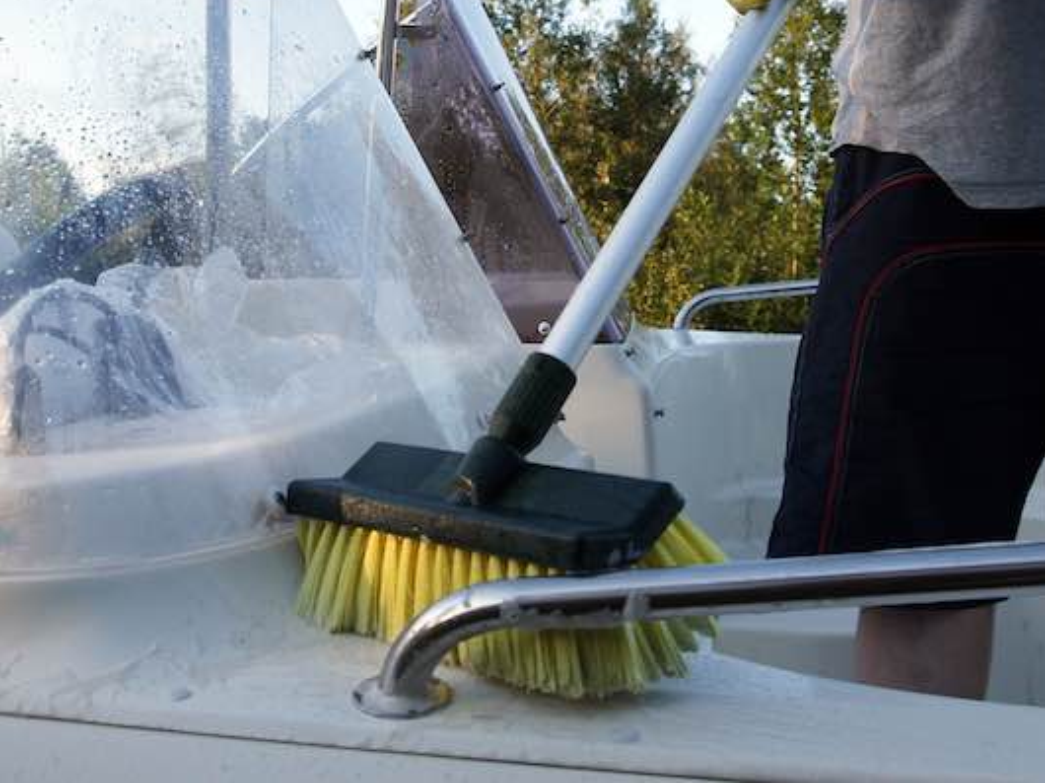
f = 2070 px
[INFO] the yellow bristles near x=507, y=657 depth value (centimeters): 131.5
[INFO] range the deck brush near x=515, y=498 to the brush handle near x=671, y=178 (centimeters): 28.7
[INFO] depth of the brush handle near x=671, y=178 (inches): 58.9
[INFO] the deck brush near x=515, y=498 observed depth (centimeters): 133.5
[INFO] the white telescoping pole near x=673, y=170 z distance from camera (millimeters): 1498
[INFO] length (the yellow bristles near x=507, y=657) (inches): 10.5
